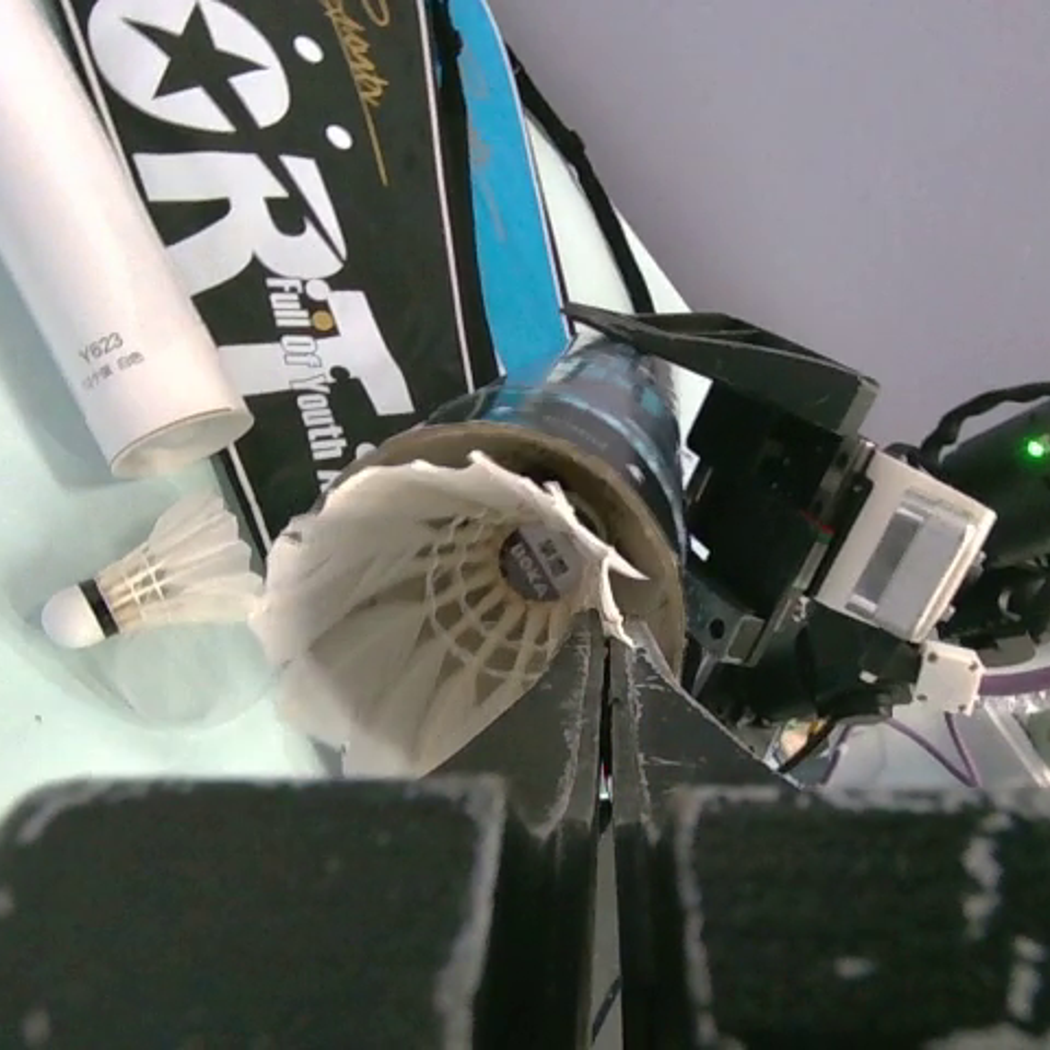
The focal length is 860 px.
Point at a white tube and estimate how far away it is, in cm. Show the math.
Location: (16, 125)
Endpoints: (3, 259), (133, 190)
Span in pixels = sqrt((133 - 3)**2 + (259 - 190)**2) = 147 px
Actual span ~ 6.4 cm
Depth = focal length * actual span / span in pixels = 860 * 6.4 / 147 = 37.4 cm
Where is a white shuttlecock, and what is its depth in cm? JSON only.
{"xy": [421, 600], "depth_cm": 16.2}
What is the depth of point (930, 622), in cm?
26.5
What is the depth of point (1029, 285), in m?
0.69
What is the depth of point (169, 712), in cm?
38.5
